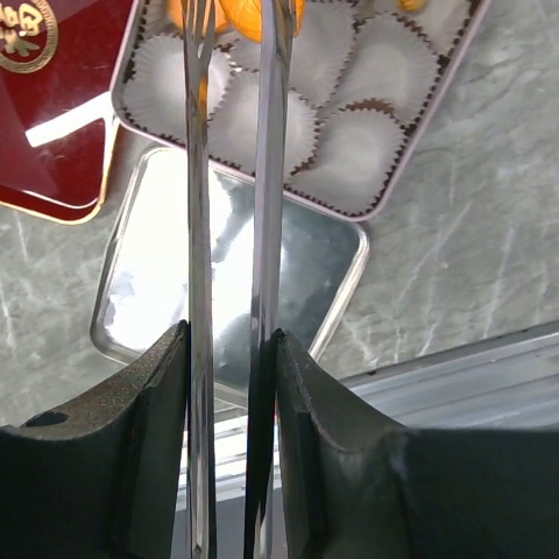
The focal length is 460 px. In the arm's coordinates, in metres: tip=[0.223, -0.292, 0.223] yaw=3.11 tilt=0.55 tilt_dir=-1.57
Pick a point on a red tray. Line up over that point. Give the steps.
Red tray: at (34, 101)
Spot straight below the gripper: (253, 216)
Gap right in the picture: about -0.160 m
Gap up in the picture: about 0.081 m
Picture right, in the arm's axes = (cos(yaw), sin(yaw)) = (cos(3.11), sin(3.11)) = (-1.000, 0.032)
Picture up, in the arm's axes = (-sin(yaw), cos(yaw)) = (-0.032, -1.000)
Move = gap right * picture right + gap up * picture up = -0.160 * (-1.000, 0.032) + 0.081 * (-0.032, -1.000) = (0.157, -0.086) m
New position = tip + move = (0.223, -0.292) + (0.157, -0.086) = (0.380, -0.378) m
Length of the move = sqrt(0.157^2 + (-0.086)^2) = 0.179 m
Already lined up (within 0.02 m)? 0.179 >= 0.02, so no
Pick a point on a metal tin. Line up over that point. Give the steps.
Metal tin: at (142, 296)
Spot straight below the gripper: (253, 216)
Gap right in the picture: about -0.092 m
Gap up in the picture: about -0.069 m
Picture right, in the arm's axes = (cos(yaw), sin(yaw)) = (cos(3.11), sin(3.11)) = (-1.000, 0.032)
Picture up, in the arm's axes = (-sin(yaw), cos(yaw)) = (-0.032, -1.000)
Move = gap right * picture right + gap up * picture up = -0.092 * (-1.000, 0.032) + (-0.069) * (-0.032, -1.000) = (0.094, 0.066) m
New position = tip + move = (0.223, -0.292) + (0.094, 0.066) = (0.317, -0.226) m
Length of the move = sqrt(0.094^2 + 0.066^2) = 0.115 m
Already lined up (within 0.02 m)? 0.115 >= 0.02, so no
